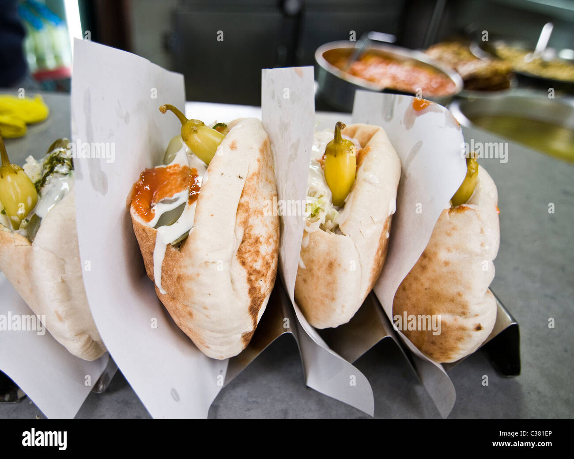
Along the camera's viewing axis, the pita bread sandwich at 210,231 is 27.0cm out.
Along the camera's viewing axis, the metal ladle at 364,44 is 85.1cm out.
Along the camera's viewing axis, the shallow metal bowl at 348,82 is 71.1cm out.
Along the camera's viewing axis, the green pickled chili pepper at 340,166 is 30.7cm out.
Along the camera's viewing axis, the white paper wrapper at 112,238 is 28.8cm out.
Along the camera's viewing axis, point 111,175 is 28.3cm out.
